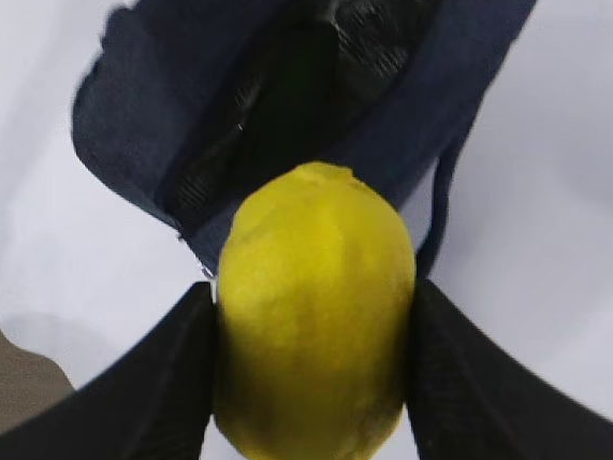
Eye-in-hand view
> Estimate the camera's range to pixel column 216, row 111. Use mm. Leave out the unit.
244
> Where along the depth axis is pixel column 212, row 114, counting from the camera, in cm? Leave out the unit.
24.3
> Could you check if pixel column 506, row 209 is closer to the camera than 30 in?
yes
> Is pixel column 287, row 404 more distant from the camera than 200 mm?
no
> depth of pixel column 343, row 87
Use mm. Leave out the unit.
376
